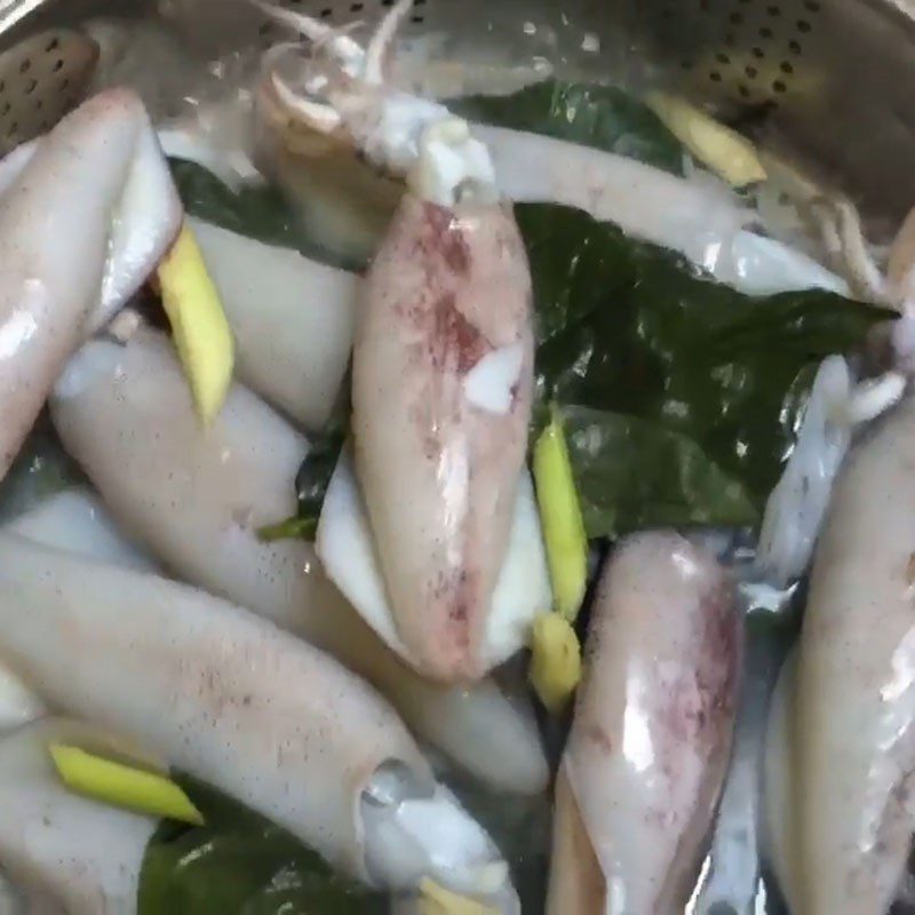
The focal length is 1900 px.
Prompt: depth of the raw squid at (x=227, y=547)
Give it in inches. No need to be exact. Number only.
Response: 15

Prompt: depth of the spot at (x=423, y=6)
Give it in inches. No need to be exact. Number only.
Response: 17

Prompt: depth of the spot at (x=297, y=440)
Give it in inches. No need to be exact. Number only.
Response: 15

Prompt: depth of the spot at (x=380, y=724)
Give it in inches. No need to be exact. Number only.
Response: 14

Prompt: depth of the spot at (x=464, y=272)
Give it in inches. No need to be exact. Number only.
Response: 14

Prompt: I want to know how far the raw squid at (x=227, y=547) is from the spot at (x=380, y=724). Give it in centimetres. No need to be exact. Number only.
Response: 5

